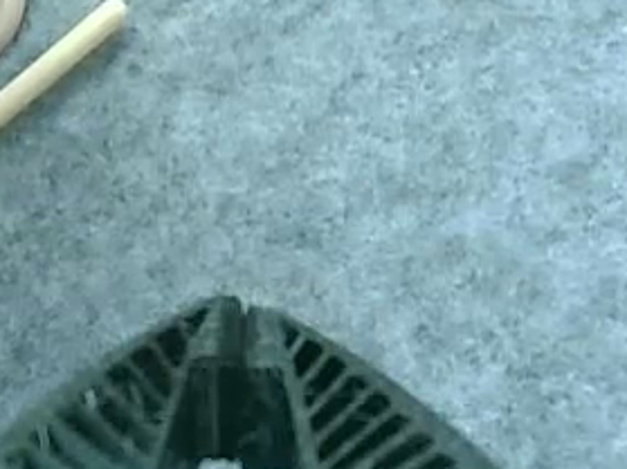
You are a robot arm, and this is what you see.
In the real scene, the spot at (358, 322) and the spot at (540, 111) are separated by 0.051 m, point to point.
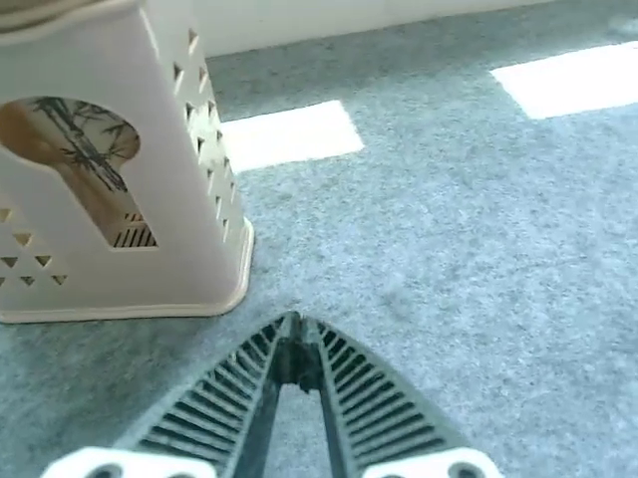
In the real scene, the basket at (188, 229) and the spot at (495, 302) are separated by 0.162 m, point to point.
